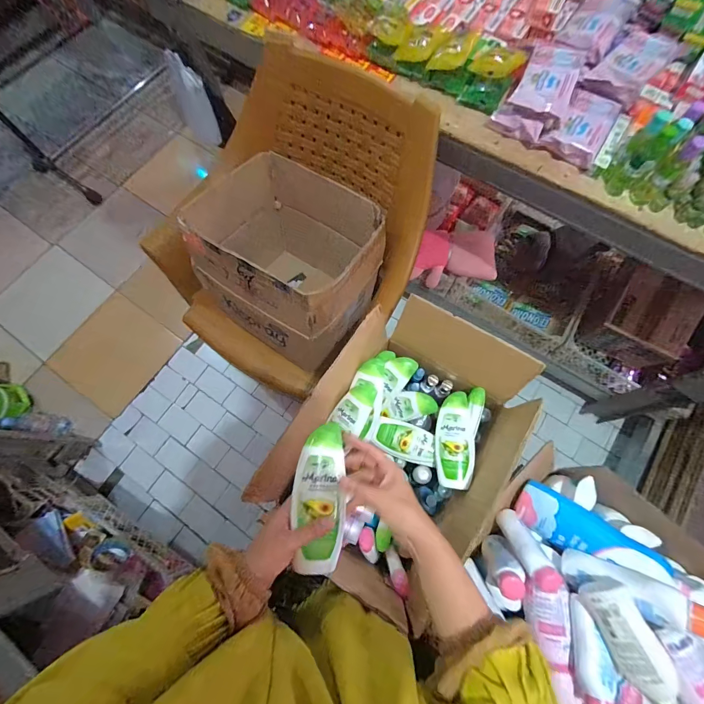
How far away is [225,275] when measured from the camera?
2.407ft

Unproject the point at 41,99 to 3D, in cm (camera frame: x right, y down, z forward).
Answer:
(-161.6, -131.6, 176.9)

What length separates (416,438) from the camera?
65.0 cm

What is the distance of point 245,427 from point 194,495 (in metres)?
0.293

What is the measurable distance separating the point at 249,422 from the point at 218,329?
42.1cm

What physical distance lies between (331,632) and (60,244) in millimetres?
1922

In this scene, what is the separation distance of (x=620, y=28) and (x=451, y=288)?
0.699 m

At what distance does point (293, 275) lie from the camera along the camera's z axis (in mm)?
1020

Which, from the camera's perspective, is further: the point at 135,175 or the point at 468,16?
the point at 135,175

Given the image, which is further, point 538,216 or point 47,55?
point 47,55

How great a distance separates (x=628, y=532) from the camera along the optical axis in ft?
1.749

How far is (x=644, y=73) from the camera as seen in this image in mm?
621

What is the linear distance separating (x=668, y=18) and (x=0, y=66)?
2.508m

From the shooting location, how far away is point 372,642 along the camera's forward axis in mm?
363

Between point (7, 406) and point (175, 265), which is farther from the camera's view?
point (7, 406)

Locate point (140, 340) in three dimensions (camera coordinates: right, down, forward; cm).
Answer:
(-111.1, -6.1, 178.7)

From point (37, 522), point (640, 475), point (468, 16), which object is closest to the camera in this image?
point (468, 16)

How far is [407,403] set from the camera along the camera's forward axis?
663 millimetres

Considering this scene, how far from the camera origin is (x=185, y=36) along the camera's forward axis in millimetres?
907

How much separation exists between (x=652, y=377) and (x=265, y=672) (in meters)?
1.326

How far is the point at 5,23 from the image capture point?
1.473 meters

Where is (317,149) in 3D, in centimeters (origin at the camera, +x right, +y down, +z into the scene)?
(-8.5, -49.3, 82.7)

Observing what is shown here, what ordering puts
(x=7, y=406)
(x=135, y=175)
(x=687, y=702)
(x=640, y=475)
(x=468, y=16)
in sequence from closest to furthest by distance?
(x=687, y=702) < (x=468, y=16) < (x=640, y=475) < (x=7, y=406) < (x=135, y=175)
